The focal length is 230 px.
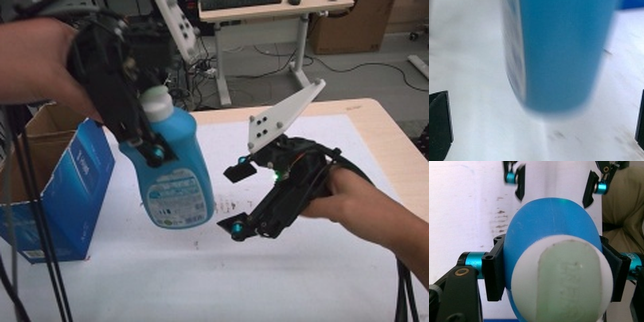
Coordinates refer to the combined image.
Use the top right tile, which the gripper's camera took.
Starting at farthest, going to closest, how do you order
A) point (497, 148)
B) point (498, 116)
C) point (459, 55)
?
1. point (459, 55)
2. point (498, 116)
3. point (497, 148)

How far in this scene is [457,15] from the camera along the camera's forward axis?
1.253 feet

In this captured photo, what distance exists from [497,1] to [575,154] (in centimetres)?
28.8

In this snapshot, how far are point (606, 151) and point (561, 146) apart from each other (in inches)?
1.86

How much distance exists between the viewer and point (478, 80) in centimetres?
30.1

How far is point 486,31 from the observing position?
14.13 inches

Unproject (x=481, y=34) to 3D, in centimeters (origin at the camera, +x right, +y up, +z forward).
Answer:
(-8.5, 7.0, 35.4)

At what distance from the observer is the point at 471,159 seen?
238mm

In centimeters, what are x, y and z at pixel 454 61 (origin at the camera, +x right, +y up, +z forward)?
(-11.6, 2.6, 32.2)

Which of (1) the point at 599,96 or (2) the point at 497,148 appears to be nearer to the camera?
(2) the point at 497,148

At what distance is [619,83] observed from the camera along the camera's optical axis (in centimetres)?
30.4

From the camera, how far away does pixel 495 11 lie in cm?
38.8

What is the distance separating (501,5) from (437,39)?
0.12m

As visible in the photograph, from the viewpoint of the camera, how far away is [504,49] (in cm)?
33.5

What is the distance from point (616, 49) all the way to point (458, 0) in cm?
27.7

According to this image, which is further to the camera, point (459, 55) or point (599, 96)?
point (459, 55)

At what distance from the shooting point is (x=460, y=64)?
0.32 meters
